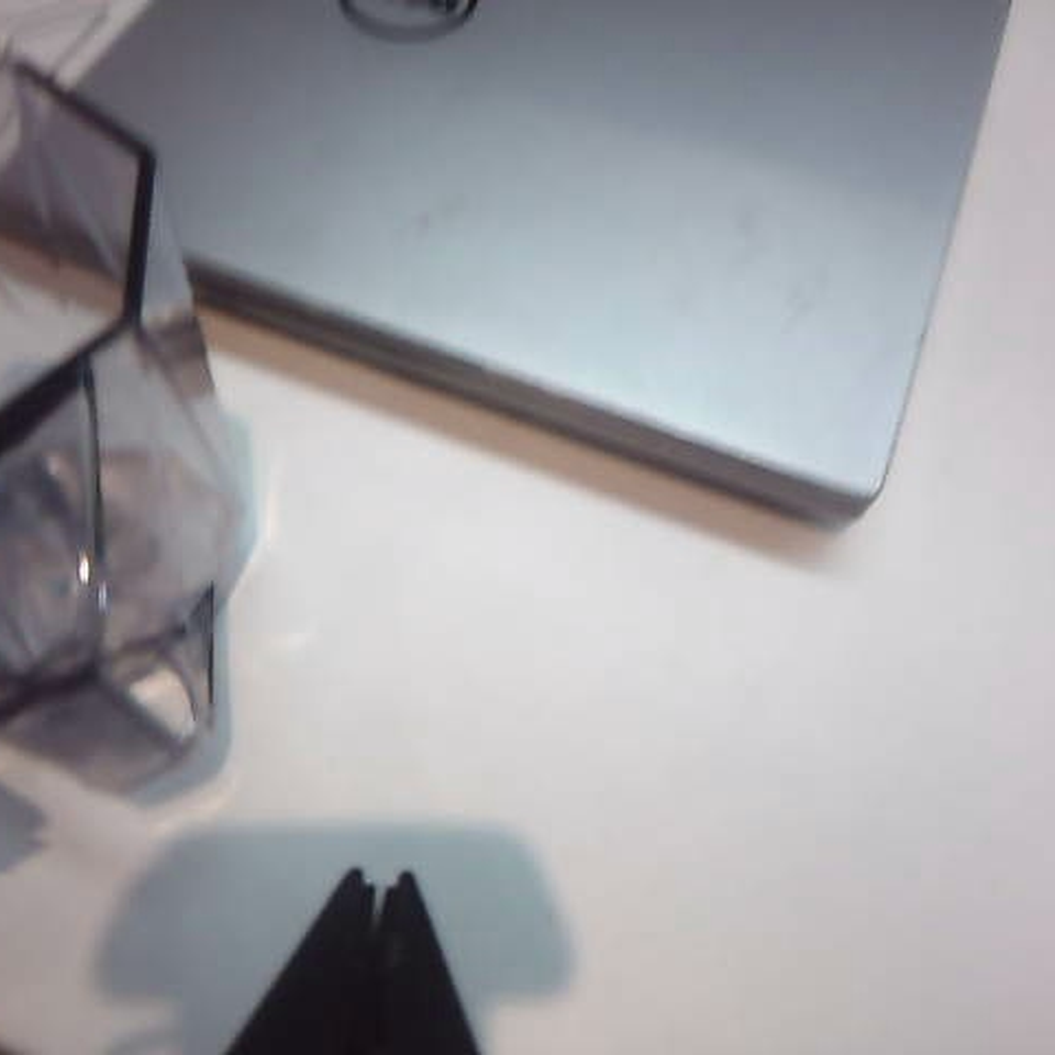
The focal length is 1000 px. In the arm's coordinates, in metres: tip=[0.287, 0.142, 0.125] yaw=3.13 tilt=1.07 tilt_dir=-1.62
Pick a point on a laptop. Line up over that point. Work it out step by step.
Laptop: at (640, 245)
Spot straight below the gripper: (396, 1001)
Error right in the picture ≈ 0.050 m
Error up in the picture ≈ 0.168 m
Picture right, in the arm's axes = (cos(yaw), sin(yaw)) = (cos(3.13), sin(3.13)) = (-1.000, 0.012)
Picture up, in the arm's axes = (-sin(yaw), cos(yaw)) = (-0.012, -1.000)
Move = error right * picture right + error up * picture up = 0.050 * (-1.000, 0.012) + 0.168 * (-0.012, -1.000) = (-0.052, -0.167) m
Target = tip + move = (0.287, 0.142) + (-0.052, -0.167) = (0.235, -0.025) m
Distance to move = sqrt((-0.052)^2 + (-0.167)^2) = 0.175 m
Lined up already (within 0.02 m)? 0.175 >= 0.02, so no
